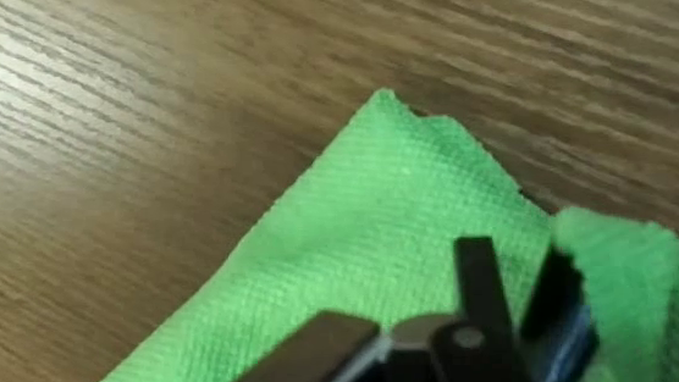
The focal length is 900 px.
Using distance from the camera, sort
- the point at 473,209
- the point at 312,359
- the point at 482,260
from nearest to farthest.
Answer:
1. the point at 312,359
2. the point at 482,260
3. the point at 473,209

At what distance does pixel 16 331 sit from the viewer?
0.273 m

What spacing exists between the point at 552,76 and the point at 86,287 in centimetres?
14.4

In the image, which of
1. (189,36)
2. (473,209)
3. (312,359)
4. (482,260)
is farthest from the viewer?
(189,36)

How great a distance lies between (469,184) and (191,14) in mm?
93

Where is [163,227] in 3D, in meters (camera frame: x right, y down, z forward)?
(-0.047, 0.010, 0.248)

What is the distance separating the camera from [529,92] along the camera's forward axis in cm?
20.2

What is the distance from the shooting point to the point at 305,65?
22.5 cm

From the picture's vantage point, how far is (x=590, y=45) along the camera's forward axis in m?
0.195

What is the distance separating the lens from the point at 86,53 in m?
0.253

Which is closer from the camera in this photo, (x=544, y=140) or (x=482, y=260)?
(x=482, y=260)

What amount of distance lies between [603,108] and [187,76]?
10.9cm

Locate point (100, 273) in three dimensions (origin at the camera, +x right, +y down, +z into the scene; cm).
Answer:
(-6.6, 2.3, 25.8)

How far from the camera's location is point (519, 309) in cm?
17.9

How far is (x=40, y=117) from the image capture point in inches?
10.30

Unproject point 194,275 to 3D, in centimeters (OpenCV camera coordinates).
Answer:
(-3.8, 2.3, 24.5)

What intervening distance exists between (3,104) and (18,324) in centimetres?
6.4

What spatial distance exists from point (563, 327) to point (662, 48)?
8.7 cm

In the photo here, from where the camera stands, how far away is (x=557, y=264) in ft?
0.503

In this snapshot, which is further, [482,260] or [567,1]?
[567,1]

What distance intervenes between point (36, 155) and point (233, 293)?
0.094m

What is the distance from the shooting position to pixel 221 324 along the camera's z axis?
19.8cm

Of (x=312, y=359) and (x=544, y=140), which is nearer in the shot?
(x=312, y=359)
